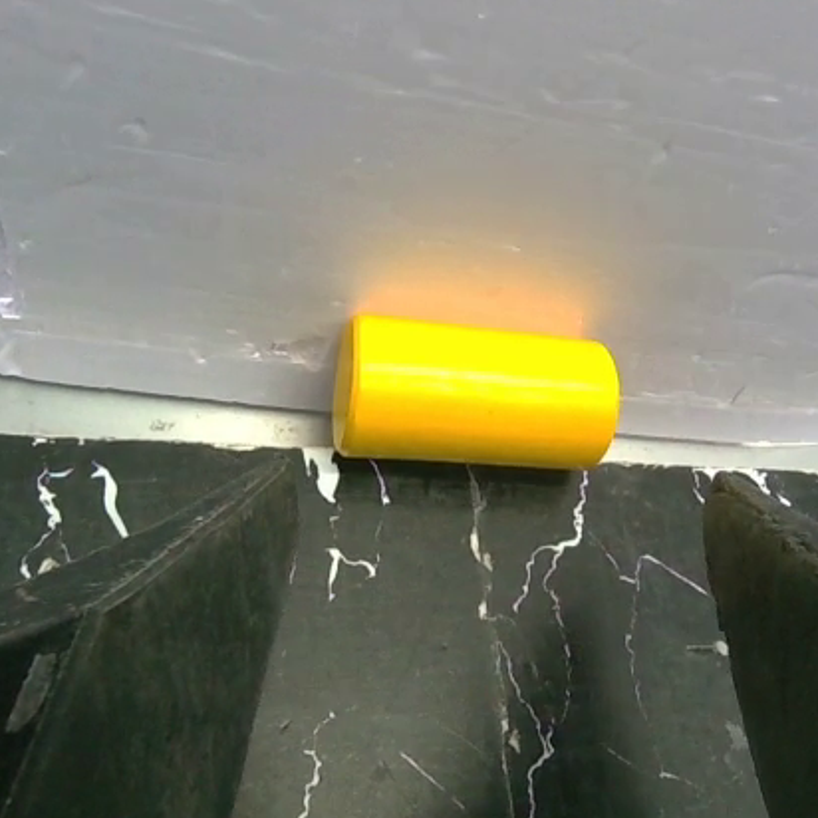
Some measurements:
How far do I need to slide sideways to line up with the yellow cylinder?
left by 1.4 centimetres
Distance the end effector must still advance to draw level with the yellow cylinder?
roughly 2.0 centimetres
